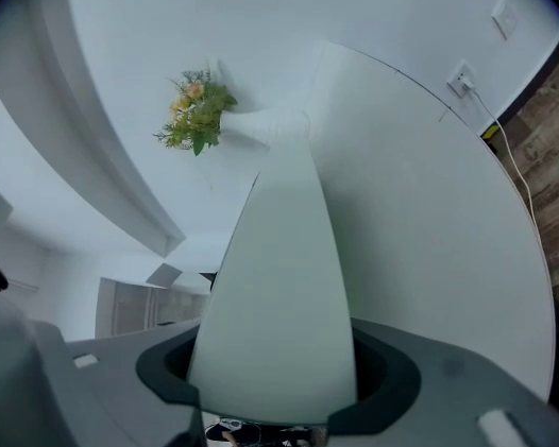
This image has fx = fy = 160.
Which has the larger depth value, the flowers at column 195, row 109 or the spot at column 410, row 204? the flowers at column 195, row 109
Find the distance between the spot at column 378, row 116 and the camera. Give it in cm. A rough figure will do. 15 cm
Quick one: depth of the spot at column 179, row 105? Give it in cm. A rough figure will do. 26 cm
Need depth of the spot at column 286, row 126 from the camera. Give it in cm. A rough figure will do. 35 cm
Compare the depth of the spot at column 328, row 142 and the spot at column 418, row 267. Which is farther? the spot at column 328, row 142
